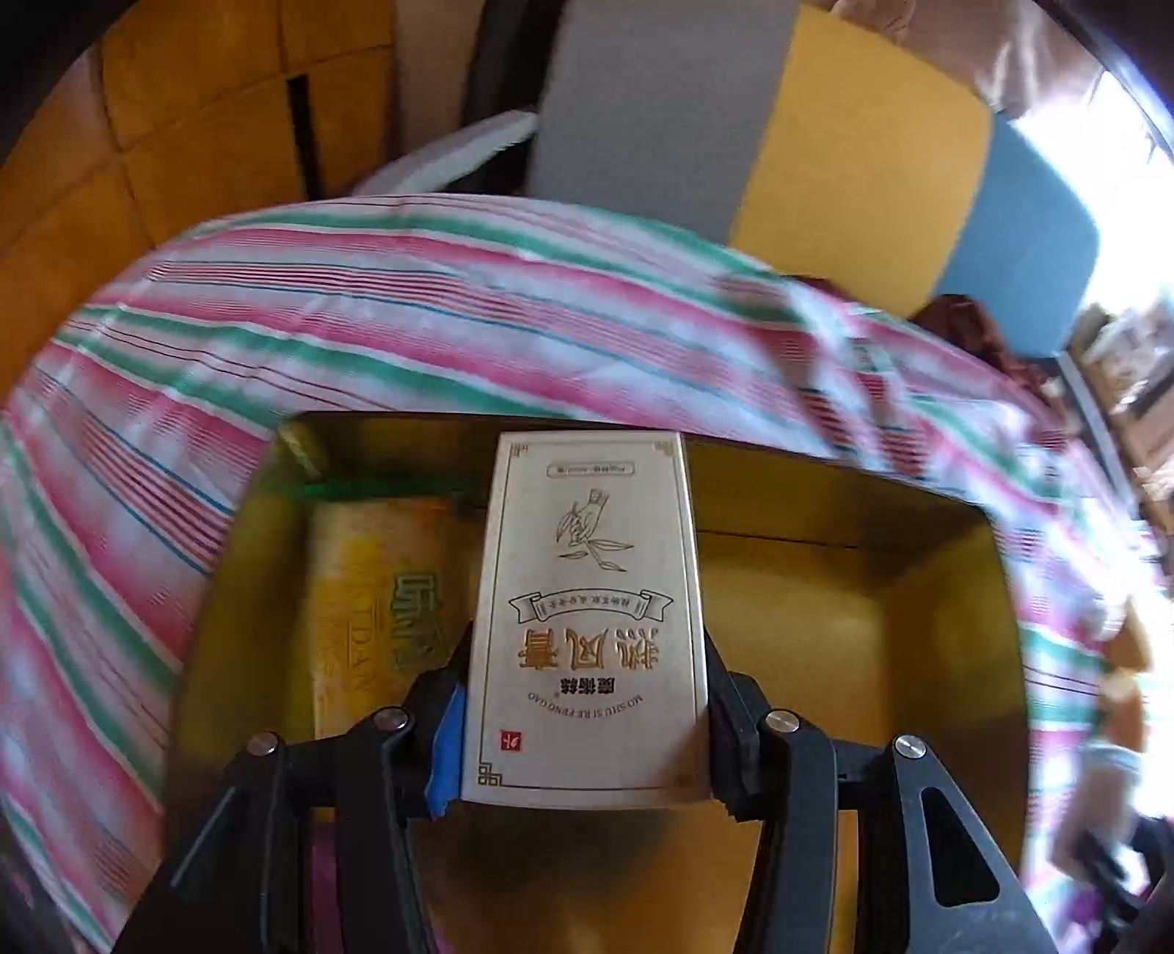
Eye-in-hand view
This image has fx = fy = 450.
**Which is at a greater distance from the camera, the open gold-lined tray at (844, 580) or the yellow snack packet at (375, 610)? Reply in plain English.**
The open gold-lined tray, I'd say.

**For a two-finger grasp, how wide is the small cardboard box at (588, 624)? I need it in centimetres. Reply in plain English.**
Probably around 5.0 centimetres.

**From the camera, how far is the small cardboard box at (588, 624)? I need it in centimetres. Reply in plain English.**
I'd estimate 9.5 centimetres.

